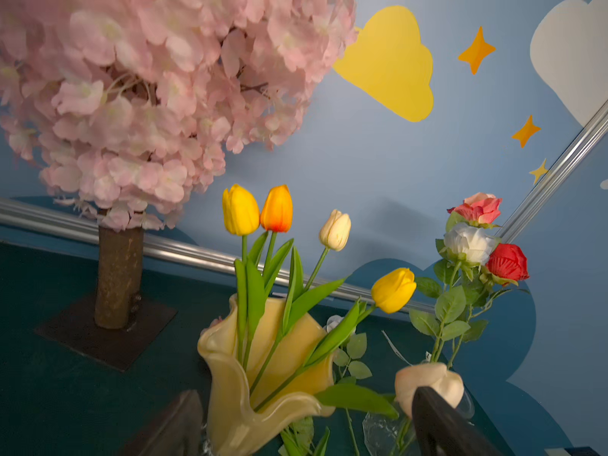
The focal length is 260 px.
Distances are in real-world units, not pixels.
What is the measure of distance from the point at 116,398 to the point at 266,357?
23.5cm

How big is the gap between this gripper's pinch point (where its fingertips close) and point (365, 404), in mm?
134

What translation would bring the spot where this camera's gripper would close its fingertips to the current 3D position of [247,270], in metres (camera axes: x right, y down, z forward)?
(-0.056, -0.017, 0.151)

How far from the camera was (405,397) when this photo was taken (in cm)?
17.4

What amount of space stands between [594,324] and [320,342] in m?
0.678

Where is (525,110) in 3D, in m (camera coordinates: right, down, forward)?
(0.501, -0.248, 0.582)

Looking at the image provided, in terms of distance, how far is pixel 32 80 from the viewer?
0.625ft

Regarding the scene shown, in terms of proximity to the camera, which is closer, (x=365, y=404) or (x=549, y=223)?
(x=365, y=404)

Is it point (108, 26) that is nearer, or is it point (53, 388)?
point (108, 26)

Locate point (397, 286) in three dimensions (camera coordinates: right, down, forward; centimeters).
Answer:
(8.7, 5.2, 23.4)

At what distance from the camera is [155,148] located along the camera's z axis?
9.26 inches

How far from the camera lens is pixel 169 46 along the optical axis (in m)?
0.177

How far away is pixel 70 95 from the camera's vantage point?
0.175m

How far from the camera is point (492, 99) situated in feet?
1.823

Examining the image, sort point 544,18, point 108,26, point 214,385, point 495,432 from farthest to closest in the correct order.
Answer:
point 495,432 → point 544,18 → point 214,385 → point 108,26

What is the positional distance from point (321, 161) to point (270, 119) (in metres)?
0.249

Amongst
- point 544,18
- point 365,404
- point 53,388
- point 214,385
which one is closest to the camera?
point 365,404

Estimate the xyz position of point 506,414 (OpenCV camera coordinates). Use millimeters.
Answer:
(518, 444, 612)

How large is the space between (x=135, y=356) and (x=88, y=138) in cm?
32.3

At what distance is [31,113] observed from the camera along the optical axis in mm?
215

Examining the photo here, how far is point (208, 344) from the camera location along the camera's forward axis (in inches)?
8.82

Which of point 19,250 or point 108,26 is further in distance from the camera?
point 19,250

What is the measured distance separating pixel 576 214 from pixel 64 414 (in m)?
1.053

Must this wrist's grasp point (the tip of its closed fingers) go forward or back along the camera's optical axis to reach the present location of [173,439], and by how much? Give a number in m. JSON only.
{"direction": "back", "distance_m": 0.026}

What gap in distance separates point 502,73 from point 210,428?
0.761 meters

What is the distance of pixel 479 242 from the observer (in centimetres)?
38.6

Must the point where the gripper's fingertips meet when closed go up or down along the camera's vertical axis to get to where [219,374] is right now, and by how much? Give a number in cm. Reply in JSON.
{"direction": "down", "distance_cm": 6.8}
